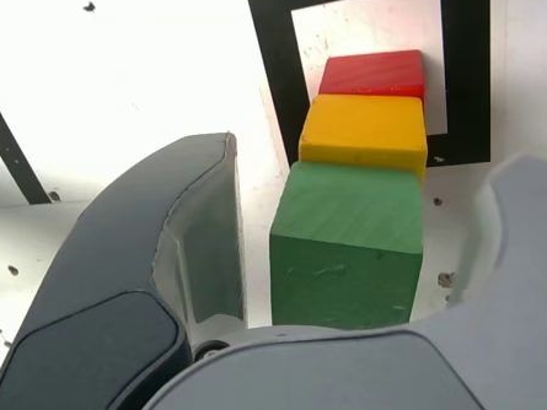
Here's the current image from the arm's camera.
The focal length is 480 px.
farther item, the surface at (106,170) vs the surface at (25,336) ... surface at (106,170)
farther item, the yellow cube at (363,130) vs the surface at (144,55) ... surface at (144,55)
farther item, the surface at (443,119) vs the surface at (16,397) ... surface at (443,119)
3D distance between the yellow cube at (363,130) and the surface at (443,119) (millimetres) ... 85
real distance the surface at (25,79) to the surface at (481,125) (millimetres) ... 242
